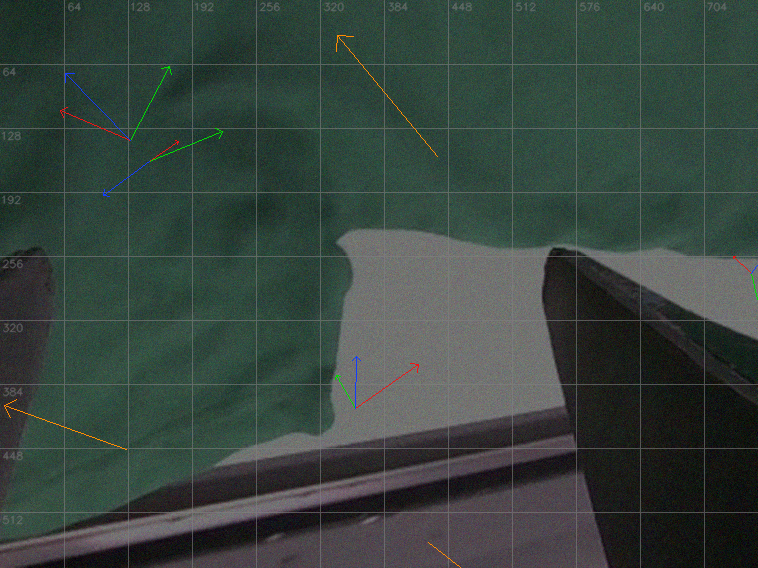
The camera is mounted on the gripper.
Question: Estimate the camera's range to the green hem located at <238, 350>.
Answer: The green hem located at <238, 350> sits about 10.0 inches away.

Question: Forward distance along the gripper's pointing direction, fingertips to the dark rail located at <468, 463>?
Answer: Looks like 1.5 inches.

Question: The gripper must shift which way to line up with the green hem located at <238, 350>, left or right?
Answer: Hmm, left.

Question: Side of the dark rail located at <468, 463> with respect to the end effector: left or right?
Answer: Right, as far as I can tell.

